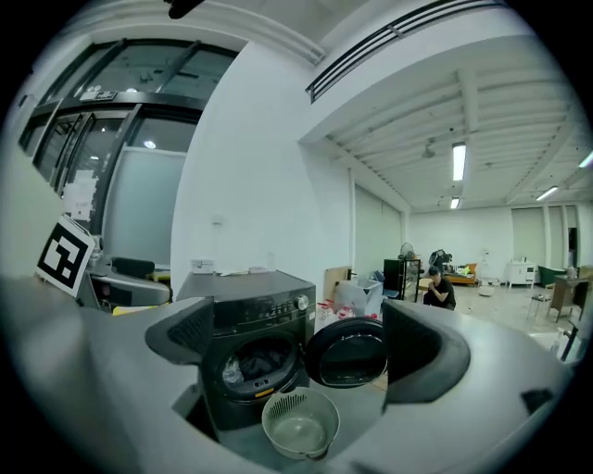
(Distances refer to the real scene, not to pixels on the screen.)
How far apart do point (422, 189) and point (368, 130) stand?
2867 mm

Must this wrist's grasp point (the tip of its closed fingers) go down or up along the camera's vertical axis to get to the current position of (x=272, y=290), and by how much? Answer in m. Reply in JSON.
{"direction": "down", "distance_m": 0.189}

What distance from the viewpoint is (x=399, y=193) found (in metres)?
3.69

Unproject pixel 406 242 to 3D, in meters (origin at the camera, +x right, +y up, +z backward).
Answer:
(3.881, -0.261, -4.210)

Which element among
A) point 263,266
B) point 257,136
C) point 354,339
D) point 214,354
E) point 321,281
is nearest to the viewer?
point 214,354

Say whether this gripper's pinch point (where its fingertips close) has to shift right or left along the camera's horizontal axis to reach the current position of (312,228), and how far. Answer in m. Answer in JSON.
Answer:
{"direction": "right", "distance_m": 0.218}

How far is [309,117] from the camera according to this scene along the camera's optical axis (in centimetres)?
154.8

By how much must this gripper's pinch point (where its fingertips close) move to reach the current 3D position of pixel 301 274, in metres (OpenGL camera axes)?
(0.070, -0.432, -1.560)

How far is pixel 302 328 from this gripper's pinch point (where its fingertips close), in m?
0.65

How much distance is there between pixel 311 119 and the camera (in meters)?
1.50

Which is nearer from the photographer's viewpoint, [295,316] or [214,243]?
[295,316]

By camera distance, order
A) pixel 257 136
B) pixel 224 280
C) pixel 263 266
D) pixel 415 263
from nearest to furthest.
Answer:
pixel 224 280, pixel 263 266, pixel 257 136, pixel 415 263

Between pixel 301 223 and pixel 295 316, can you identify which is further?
pixel 301 223

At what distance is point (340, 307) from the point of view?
1557mm

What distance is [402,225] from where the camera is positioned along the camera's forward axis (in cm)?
432.1

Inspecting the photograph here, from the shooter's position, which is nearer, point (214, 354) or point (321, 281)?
point (214, 354)

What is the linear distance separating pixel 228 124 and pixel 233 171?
584 millimetres

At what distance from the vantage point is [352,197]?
236.4 cm

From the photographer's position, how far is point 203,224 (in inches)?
43.31

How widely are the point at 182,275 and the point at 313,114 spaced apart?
228.7 cm

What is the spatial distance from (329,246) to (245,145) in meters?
1.67

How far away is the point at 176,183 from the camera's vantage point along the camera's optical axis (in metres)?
1.20

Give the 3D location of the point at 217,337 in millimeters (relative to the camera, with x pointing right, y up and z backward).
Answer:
(-283, -368, -395)

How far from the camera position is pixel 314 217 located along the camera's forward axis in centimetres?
183.1

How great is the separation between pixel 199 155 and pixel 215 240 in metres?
0.83

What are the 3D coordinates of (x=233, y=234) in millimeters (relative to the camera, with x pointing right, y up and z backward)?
(-586, 0, -1250)

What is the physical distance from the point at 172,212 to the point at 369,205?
3555 millimetres
